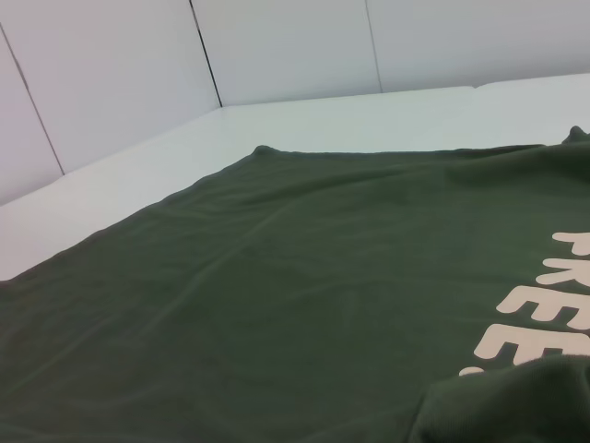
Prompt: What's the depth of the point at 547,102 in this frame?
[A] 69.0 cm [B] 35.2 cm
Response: [A] 69.0 cm

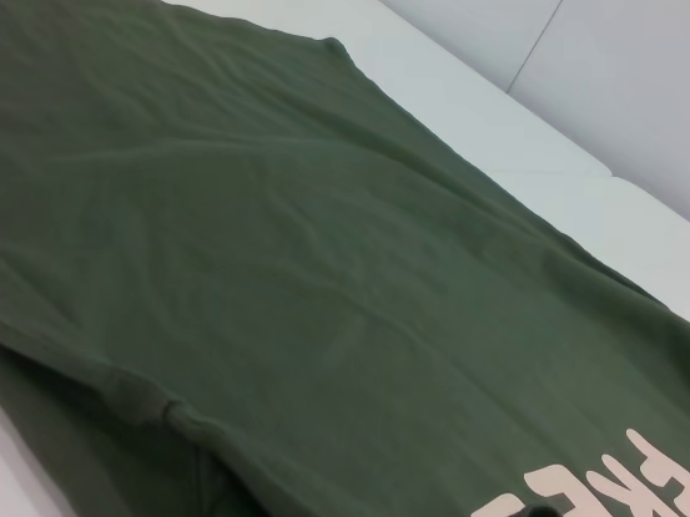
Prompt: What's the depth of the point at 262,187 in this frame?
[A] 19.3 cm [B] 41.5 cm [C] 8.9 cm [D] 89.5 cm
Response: [B] 41.5 cm

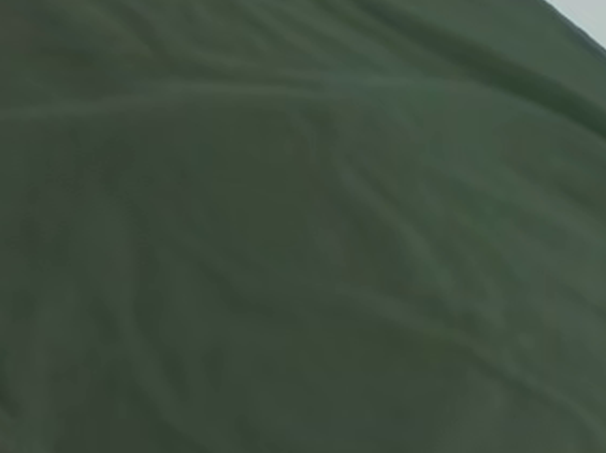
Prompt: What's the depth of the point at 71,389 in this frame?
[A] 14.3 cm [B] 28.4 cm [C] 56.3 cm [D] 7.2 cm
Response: [B] 28.4 cm

